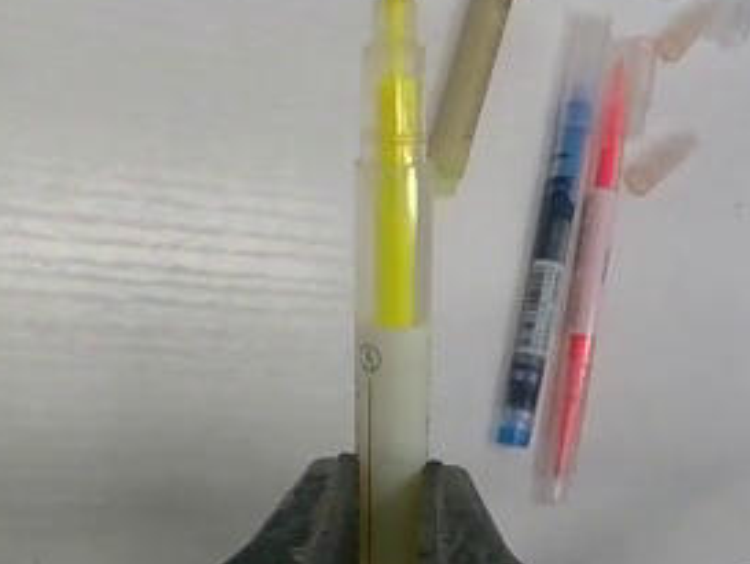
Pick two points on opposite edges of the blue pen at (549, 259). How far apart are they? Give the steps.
True span ≈ 14.4 cm
Edge pixels: (515, 448), (593, 17)
Span in the image = √((593 − 515)² + (448 − 17)²) = 438 px
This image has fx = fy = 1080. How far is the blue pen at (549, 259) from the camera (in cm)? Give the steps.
Distance from the camera = focal length × true span / span in the image = 1080 × 14.4 / 438 = 35.5 cm
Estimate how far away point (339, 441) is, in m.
0.294
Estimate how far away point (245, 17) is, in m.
0.277
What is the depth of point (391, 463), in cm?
14.3
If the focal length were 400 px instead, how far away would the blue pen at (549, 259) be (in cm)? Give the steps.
Distance from the camera = focal length × true span / span in the image = 400 × 14.4 / 438 = 13.2 cm
